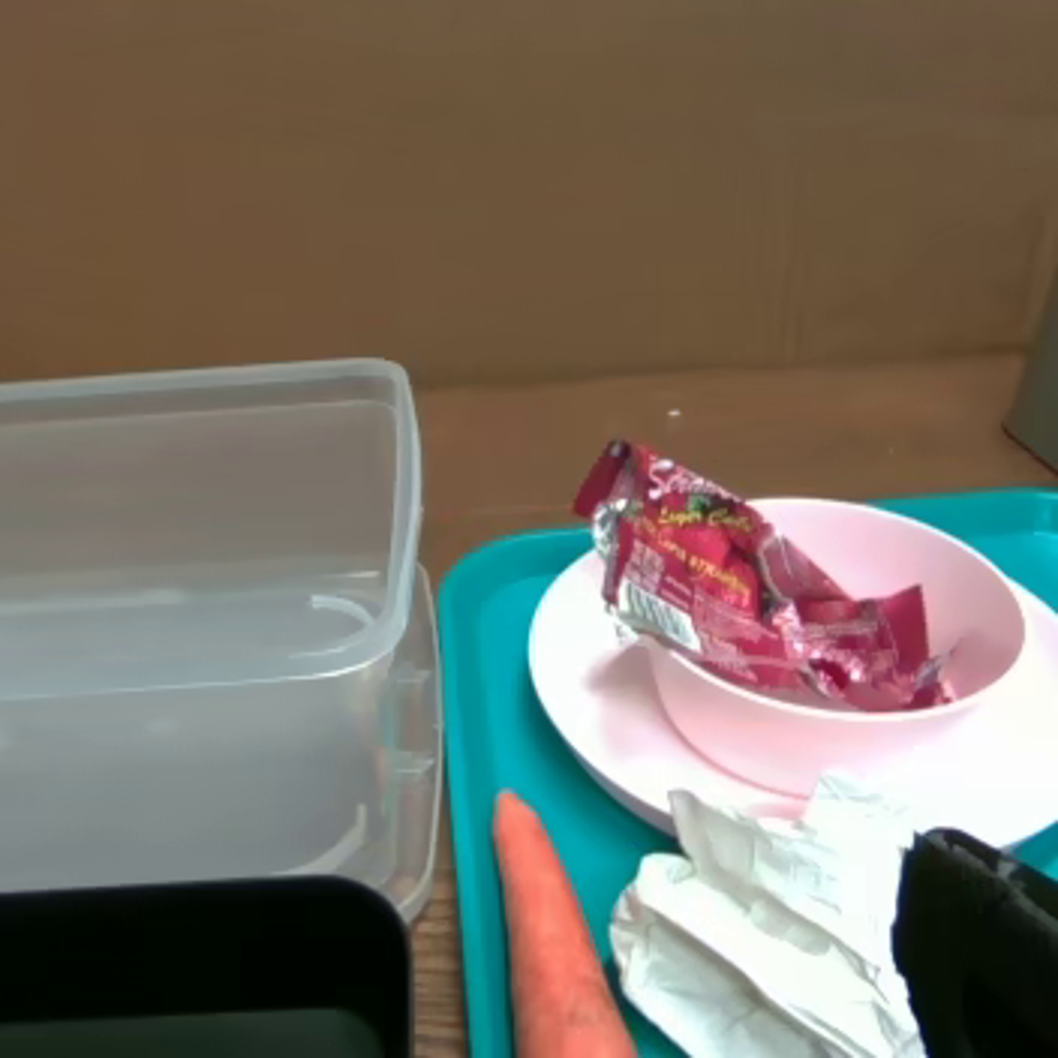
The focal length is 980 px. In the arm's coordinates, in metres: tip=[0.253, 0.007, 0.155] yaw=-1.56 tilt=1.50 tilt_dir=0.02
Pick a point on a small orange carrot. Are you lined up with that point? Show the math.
Small orange carrot: pixel (545, 939)
Where the gripper would land if it went straight down: below the image
Offset right in the image ~ 0.020 m
Offset up in the image ~ 0.096 m
Image right, in the arm's axes = (cos(yaw), sin(yaw)) = (cos(-1.56), sin(-1.56)) = (0.011, -1.000)
Image up, in the arm's axes = (-sin(yaw), cos(yaw)) = (1.000, 0.011)
Move = offset right * image right + offset up * image up = 0.020 * (0.011, -1.000) + 0.096 * (1.000, 0.011) = (0.096, -0.019) m
New position = tip + move = (0.253, 0.007) + (0.096, -0.019) = (0.349, -0.012) m
Distance to move = sqrt(0.096**2 + (-0.019)**2) = 0.098 m
Lined up (within 0.02 m)? 0.098 >= 0.02, so no
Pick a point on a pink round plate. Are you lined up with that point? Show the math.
Pink round plate: pixel (1035, 740)
Where the gripper would land if it went straight down: below the image
Offset right in the image ~ 0.175 m
Offset up in the image ~ 0.157 m
Image right, in the arm's axes = (cos(yaw), sin(yaw)) = (cos(-1.56), sin(-1.56)) = (0.011, -1.000)
Image up, in the arm's axes = (-sin(yaw), cos(yaw)) = (1.000, 0.011)
Move = offset right * image right + offset up * image up = 0.175 * (0.011, -1.000) + 0.157 * (1.000, 0.011) = (0.159, -0.173) m
New position = tip + move = (0.253, 0.007) + (0.159, -0.173) = (0.412, -0.166) m
Distance to move = sqrt(0.159**2 + (-0.173)**2) = 0.235 m
Lined up (within 0.02 m)? 0.235 >= 0.02, so no
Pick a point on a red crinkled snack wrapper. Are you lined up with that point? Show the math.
Red crinkled snack wrapper: pixel (749, 578)
Where the gripper would land if it went straight down: below the image
Offset right in the image ~ 0.099 m
Offset up in the image ~ 0.210 m
Image right, in the arm's axes = (cos(yaw), sin(yaw)) = (cos(-1.56), sin(-1.56)) = (0.011, -1.000)
Image up, in the arm's axes = (-sin(yaw), cos(yaw)) = (1.000, 0.011)
Move = offset right * image right + offset up * image up = 0.099 * (0.011, -1.000) + 0.210 * (1.000, 0.011) = (0.211, -0.097) m
New position = tip + move = (0.253, 0.007) + (0.211, -0.097) = (0.464, -0.090) m
Distance to move = sqrt(0.211**2 + (-0.097)**2) = 0.232 m
Lined up (within 0.02 m)? 0.232 >= 0.02, so no
